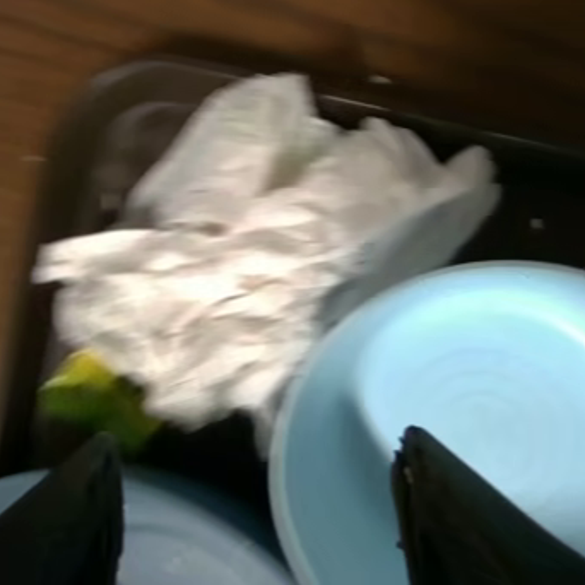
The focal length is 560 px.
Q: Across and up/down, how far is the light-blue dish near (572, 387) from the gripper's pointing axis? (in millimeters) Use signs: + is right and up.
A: 101, -33
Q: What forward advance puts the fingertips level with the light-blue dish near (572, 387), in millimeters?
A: 72
